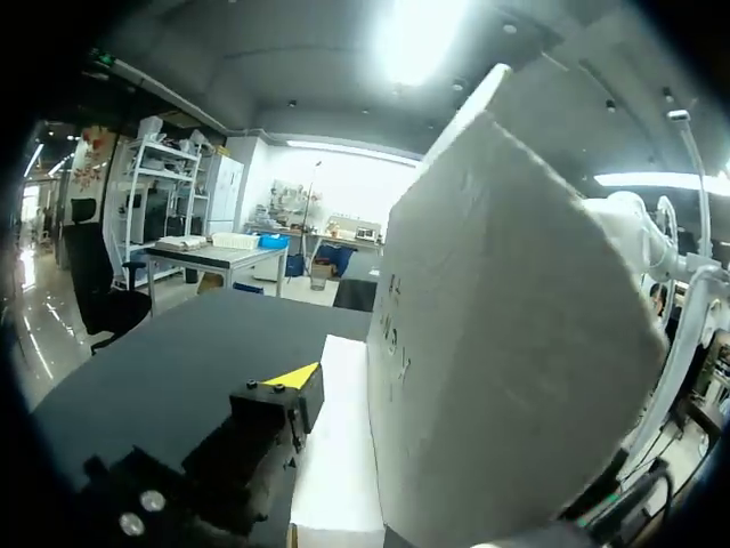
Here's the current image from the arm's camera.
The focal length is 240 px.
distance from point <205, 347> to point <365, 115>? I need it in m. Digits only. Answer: 4.63
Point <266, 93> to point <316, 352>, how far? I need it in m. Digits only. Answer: 4.52
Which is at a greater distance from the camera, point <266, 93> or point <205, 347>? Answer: point <266, 93>
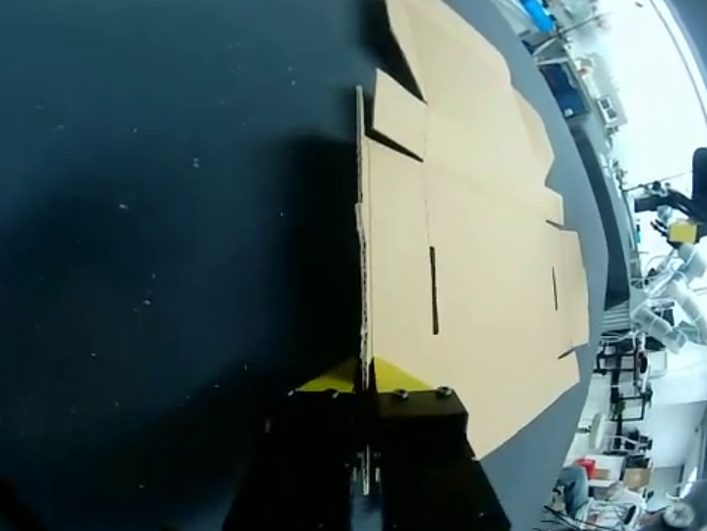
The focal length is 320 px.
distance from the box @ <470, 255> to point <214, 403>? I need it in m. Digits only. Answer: 0.15
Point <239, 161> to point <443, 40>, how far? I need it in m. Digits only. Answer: 0.23
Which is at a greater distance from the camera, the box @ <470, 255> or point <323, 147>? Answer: box @ <470, 255>
